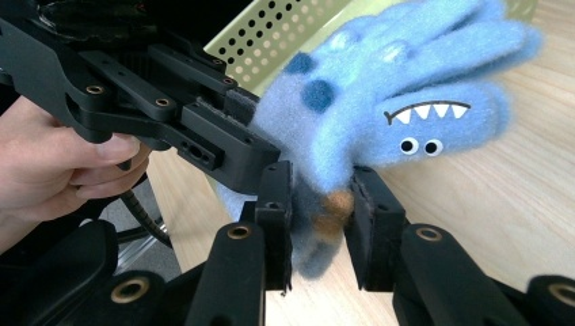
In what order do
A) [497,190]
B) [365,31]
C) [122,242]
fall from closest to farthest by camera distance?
[365,31] → [497,190] → [122,242]

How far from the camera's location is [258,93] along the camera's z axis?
1.265 feet

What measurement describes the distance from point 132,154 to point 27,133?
0.05 m

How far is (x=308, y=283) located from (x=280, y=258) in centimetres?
19.7

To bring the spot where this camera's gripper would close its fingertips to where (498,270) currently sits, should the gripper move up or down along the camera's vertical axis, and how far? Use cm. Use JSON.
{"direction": "down", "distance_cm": 6.5}

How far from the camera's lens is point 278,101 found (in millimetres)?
122

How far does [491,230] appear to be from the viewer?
0.670 ft

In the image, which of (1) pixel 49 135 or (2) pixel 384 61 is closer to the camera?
(2) pixel 384 61

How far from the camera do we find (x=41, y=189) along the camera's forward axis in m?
0.15

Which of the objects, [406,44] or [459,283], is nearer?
[459,283]

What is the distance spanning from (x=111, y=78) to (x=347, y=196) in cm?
9.8

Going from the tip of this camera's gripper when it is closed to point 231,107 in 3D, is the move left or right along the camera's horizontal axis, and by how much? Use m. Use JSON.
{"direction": "left", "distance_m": 0.036}

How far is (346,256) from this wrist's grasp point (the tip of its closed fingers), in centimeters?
15.5

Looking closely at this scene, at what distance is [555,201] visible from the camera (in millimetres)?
194

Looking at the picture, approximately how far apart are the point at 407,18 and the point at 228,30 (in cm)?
26.7

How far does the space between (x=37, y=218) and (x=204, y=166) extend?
13.4 cm

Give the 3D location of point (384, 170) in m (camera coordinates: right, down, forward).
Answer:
(0.086, 0.007, 0.259)

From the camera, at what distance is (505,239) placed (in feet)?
0.65

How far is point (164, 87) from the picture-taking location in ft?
0.52

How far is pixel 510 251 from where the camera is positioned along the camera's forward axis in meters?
0.19

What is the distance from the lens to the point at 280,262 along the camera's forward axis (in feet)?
0.23

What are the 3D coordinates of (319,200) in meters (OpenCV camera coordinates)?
(0.010, 0.011, 0.088)

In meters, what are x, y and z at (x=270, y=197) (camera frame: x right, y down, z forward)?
(-0.004, 0.009, 0.074)

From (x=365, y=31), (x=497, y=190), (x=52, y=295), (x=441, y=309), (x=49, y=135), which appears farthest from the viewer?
(x=52, y=295)

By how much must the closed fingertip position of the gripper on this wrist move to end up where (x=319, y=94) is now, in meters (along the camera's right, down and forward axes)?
(0.004, -0.033, 0.001)

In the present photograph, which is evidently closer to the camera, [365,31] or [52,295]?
[365,31]

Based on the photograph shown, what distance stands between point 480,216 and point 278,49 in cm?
28.3
